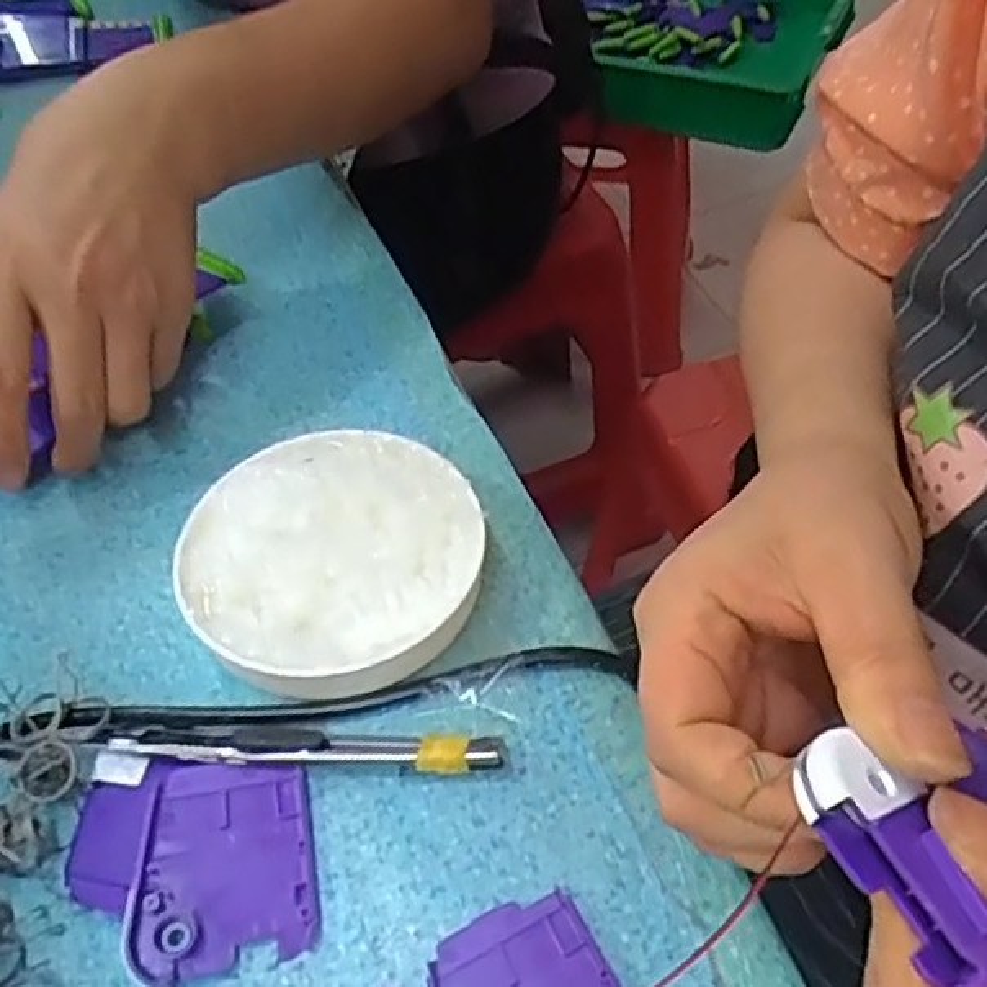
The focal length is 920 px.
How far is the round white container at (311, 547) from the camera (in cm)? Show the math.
Edge pixels: (172, 563), (484, 563)
True size across the view: about 11.4 cm
Size in pixels = 484 - 172 = 312 px
Depth = focal length * true size / size in pixels = 920 * 11.4 / 312 = 33.6 cm
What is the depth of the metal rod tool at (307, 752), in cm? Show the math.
Edge pixels: (110, 740), (506, 757)
True size across the view: about 12.8 cm
Size in pixels = sqrt((506 - 110)^2 + (757 - 740)^2) = 396 px
Depth = focal length * true size / size in pixels = 920 * 12.8 / 396 = 29.7 cm
